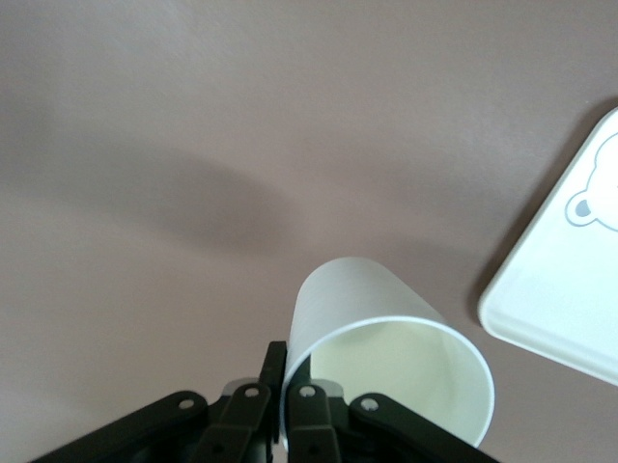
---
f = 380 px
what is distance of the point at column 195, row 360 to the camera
~14.1 inches
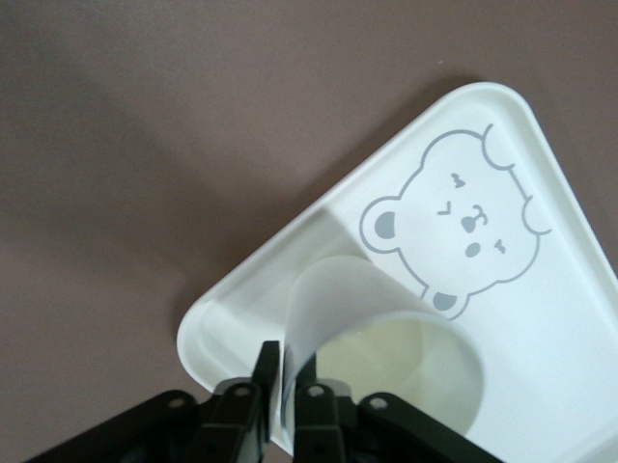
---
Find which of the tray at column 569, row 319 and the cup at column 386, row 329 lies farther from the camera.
the tray
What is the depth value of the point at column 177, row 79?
~6.6 inches
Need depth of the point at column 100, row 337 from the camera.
~7.8 inches
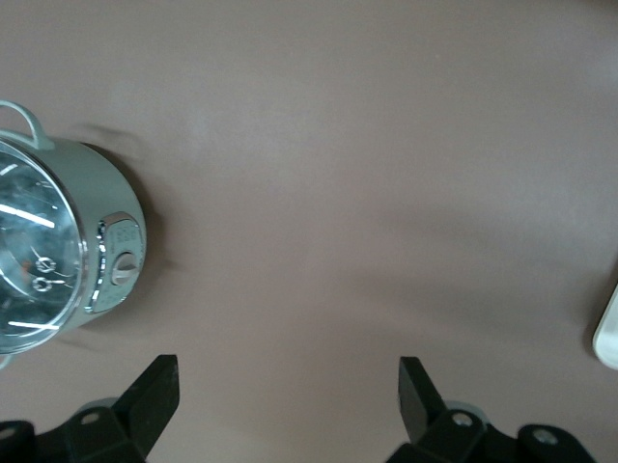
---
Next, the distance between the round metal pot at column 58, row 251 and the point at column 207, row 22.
~13.5 inches
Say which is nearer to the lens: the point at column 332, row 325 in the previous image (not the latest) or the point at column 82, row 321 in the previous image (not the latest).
the point at column 332, row 325 in the previous image (not the latest)
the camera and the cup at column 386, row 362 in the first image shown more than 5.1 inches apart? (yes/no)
yes
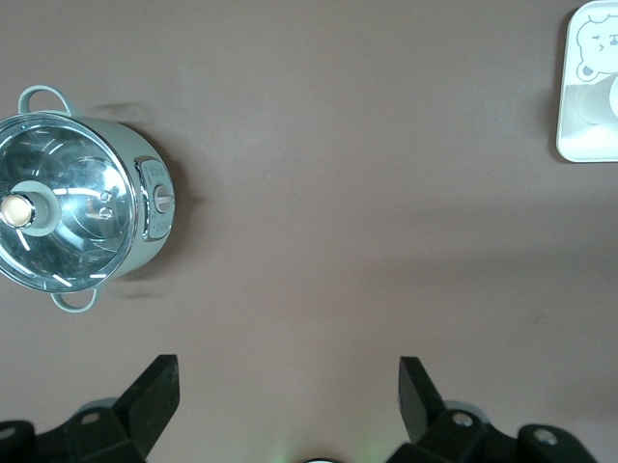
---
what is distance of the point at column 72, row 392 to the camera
~27.5 inches
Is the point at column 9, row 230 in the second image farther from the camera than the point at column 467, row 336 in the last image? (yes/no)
no
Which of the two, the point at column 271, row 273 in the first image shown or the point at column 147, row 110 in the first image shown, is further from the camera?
the point at column 271, row 273 in the first image shown
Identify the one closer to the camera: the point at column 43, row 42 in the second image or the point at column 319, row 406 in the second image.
the point at column 319, row 406 in the second image
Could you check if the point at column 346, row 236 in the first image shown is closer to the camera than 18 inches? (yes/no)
yes
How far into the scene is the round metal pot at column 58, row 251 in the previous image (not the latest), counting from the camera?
~18.4 inches
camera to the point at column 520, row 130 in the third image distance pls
~17.7 inches
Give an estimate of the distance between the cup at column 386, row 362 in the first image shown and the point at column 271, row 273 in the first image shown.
~6.2 inches
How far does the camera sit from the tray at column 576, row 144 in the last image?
~21.9 inches
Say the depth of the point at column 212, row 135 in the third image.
~19.1 inches
